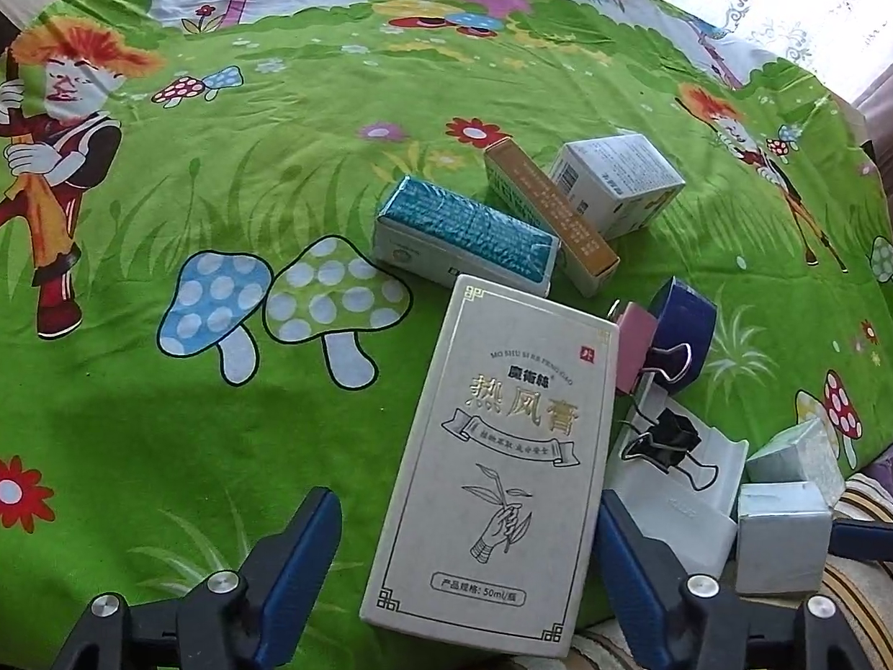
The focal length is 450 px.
depth of the white carton seen at x=487, y=537
1: 10 cm 2: 45 cm 3: 21 cm 4: 5 cm
1: 10 cm
What size is the teal-topped box seen at x=431, y=231 along its longest edge?
1: 13 cm 2: 26 cm 3: 7 cm 4: 4 cm
3: 7 cm
please estimate depth for the green cartoon cloth seen at x=150, y=332
1: 14 cm 2: 29 cm
1: 14 cm
